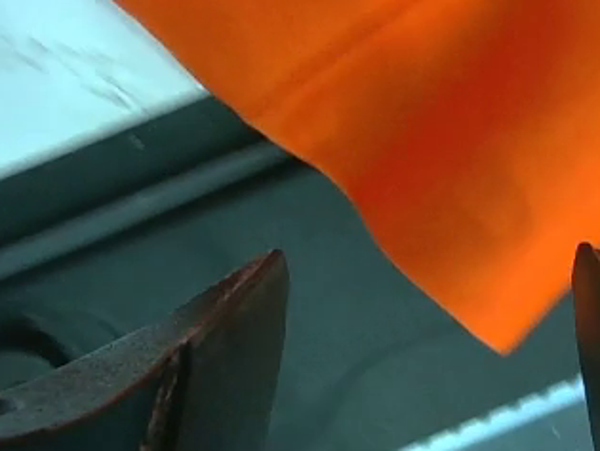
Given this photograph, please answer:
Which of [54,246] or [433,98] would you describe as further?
[54,246]

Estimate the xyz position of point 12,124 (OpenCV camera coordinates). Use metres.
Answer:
(-0.065, -0.024, 0.184)

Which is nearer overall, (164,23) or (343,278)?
(164,23)

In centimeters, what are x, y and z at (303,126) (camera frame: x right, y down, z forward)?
(0.1, -2.4, 18.4)

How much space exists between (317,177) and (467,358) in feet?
0.282

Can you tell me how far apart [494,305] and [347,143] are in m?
0.054

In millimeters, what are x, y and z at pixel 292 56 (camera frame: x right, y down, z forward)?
(-2, -39, 174)

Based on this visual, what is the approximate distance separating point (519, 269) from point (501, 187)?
0.83 inches

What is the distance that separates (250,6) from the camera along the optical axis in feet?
0.546

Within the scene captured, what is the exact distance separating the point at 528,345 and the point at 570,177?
87mm

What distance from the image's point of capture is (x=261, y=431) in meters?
0.136

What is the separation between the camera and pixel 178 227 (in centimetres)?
20.3

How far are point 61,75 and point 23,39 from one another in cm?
1.1

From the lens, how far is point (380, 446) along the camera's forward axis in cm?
25.8

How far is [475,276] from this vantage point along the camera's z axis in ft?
0.580

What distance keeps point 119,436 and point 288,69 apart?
0.113 meters

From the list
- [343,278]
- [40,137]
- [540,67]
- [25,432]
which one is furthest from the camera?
[343,278]

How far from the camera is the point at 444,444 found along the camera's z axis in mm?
261

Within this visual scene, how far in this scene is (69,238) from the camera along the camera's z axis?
203 mm

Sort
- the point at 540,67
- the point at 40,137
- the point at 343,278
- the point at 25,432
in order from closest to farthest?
the point at 25,432, the point at 540,67, the point at 40,137, the point at 343,278

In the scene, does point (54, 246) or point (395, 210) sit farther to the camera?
point (54, 246)

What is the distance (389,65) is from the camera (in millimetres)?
176

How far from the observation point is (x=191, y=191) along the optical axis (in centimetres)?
19.6
